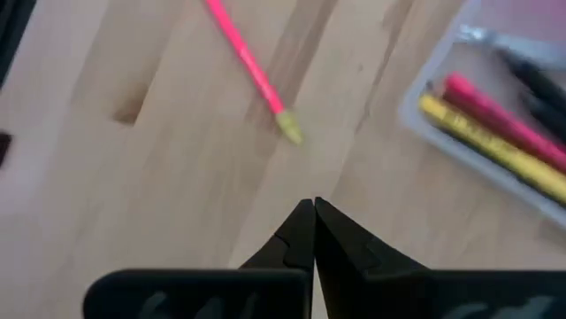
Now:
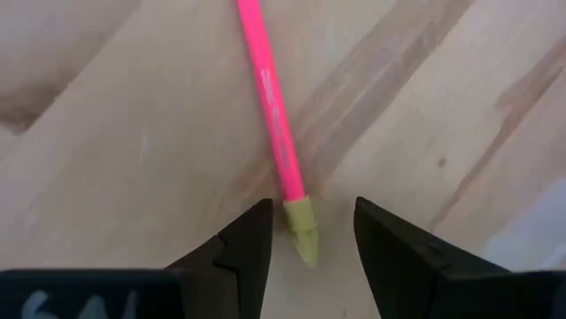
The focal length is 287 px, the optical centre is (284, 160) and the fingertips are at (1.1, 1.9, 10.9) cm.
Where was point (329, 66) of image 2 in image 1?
[276, 38]
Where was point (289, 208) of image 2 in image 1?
[277, 119]
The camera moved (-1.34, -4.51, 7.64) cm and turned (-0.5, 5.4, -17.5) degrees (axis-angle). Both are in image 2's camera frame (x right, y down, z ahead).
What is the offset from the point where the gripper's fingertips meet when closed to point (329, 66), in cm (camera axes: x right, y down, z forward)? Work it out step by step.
Same point in image 1: (276, 38)
Lens distortion: small
Without the rotation = (276, 38) rotated by (0.5, -5.4, 17.5) degrees = (287, 34)
Disparity in x = 287 − 329 = -42 px
Pixels from centre = 287 − 284 = 3 px
Depth = (focal length × move right − pixels from centre × move ahead) / disparity = (287 × (-1.34) − 3 × 7.64) / (-42) = (-384.58 − 22.92) / (-42) = -407.5 / (-42) = 9.7 cm
Right of the camera = (x − centre x) × depth / focal length = (329 − 284) × 9.7 / 287 = 1.5 cm
Down from the camera = (y − centre y) × depth / focal length = (66 − 160) × 9.7 / 287 = -3.2 cm
From the fingertips = (right, down, depth) − fingertips = (1.5, -3.2, 9.7) − (1.1, 1.9, 10.9) = (0.4, -5.1, -1.2) cm
If I closed now, would that point be between the fingertips? no
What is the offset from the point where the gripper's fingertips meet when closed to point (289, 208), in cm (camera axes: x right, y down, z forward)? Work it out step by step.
Same point in image 1: (277, 119)
Lens distortion: small
Without the rotation = (277, 119) rotated by (0.5, -5.4, 17.5) degrees = (263, 112)
Disparity in y = 112 − 208 = -96 px
Pixels from centre = 112 − 160 = -48 px
Depth = (focal length × move down − pixels from centre × move ahead) / disparity = (287 × (-4.51) − (-48) × 7.64) / (-96) = (-1294.37 − (-366.72)) / (-96) = -927.65 / (-96) = 9.7 cm
Right of the camera = (x − centre x) × depth / focal length = (289 − 284) × 9.7 / 287 = 0.2 cm
Down from the camera = (y − centre y) × depth / focal length = (208 − 160) × 9.7 / 287 = 1.6 cm
From the fingertips = (right, down, depth) − fingertips = (0.2, 1.6, 9.7) − (1.1, 1.9, 10.9) = (-0.9, -0.3, -1.2) cm
If I closed now, would that point be between the fingertips? yes
